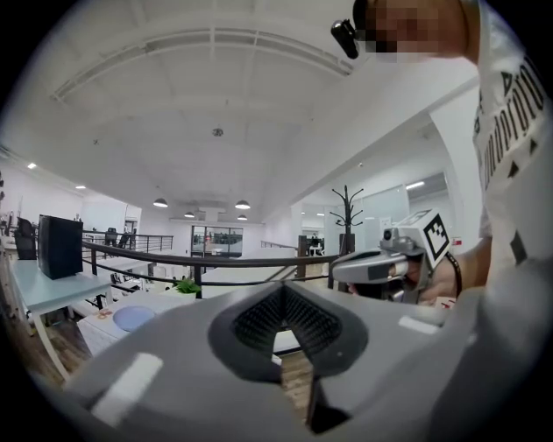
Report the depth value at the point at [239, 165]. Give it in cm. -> 415.4
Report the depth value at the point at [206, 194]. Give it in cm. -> 628.5
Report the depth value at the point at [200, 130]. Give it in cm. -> 254.5
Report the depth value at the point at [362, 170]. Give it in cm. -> 286.8
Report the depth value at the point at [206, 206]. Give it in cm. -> 661.8
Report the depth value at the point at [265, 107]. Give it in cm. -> 205.4
